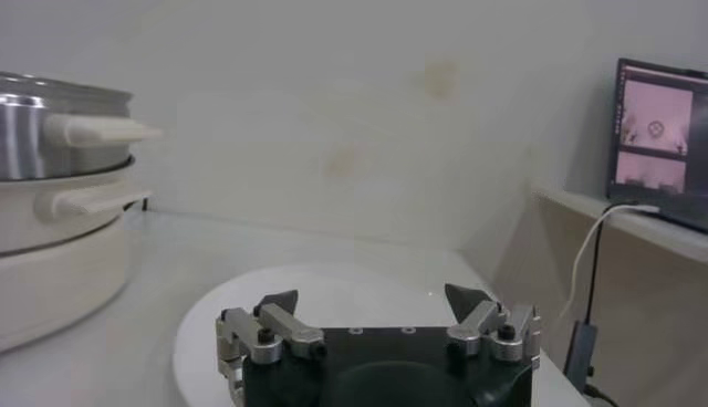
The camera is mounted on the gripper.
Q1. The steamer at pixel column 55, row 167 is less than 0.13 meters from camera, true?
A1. nope

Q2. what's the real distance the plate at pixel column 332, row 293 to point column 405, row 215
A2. ~0.295 meters

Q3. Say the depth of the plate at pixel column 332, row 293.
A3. ~0.473 meters

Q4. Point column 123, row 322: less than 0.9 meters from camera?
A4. yep

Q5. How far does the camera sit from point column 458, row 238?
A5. ~0.734 meters

